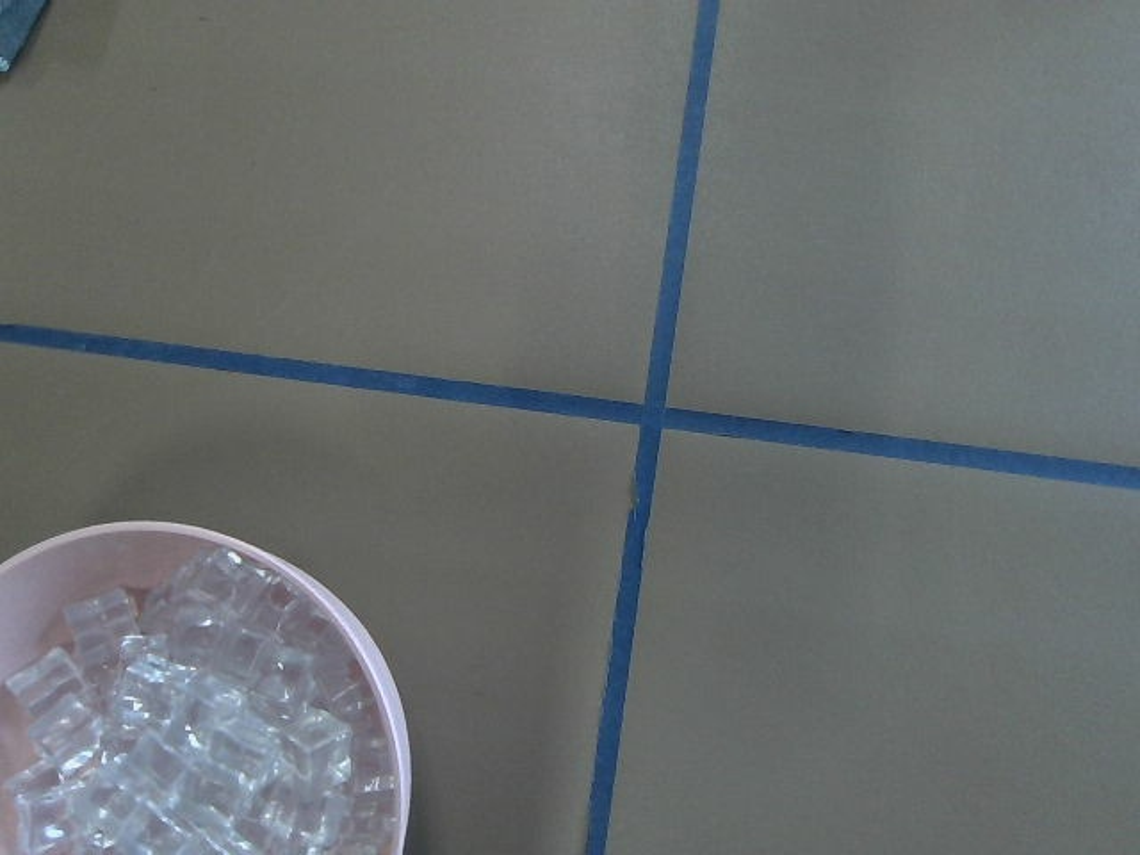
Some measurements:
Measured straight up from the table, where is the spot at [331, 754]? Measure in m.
It's 0.061 meters up.
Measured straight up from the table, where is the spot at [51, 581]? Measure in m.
It's 0.075 meters up.
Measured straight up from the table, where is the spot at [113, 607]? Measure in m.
It's 0.044 meters up.
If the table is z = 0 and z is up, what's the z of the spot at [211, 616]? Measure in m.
Its height is 0.059 meters.
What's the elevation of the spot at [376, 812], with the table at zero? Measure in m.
It's 0.058 meters up.
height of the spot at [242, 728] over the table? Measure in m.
Its height is 0.061 meters.
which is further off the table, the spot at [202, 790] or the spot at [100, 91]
The spot at [202, 790] is higher.
